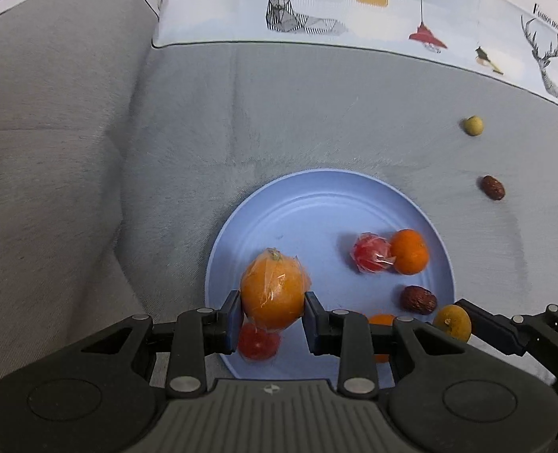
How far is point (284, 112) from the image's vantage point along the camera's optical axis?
302 mm

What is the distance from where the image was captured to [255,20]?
37.0cm

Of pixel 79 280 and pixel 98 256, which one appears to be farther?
pixel 98 256

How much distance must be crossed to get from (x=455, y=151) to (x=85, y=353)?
0.379 meters

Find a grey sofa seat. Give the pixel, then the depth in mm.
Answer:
(283, 120), 297 mm

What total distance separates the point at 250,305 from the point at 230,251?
0.302 feet

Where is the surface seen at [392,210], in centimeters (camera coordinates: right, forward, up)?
(10.0, 24.8, 1.4)

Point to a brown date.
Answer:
(418, 300)

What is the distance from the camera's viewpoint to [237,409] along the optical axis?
53 mm

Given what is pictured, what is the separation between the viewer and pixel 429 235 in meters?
0.235

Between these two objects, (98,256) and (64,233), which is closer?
(64,233)

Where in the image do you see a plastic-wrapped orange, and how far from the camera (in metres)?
(274, 293), 0.133 metres

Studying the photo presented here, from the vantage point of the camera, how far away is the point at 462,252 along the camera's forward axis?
0.253 metres

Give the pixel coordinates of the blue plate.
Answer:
(319,200)

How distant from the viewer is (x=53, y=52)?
0.149m

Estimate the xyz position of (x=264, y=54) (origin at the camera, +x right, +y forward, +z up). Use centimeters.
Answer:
(-1.8, 34.0, 22.5)

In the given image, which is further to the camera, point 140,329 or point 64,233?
point 64,233

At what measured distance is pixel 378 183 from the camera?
24.6cm

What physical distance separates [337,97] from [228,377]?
0.307 meters

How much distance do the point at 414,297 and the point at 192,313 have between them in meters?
0.184

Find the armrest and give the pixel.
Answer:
(44,120)

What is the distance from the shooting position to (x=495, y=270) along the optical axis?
9.67 inches
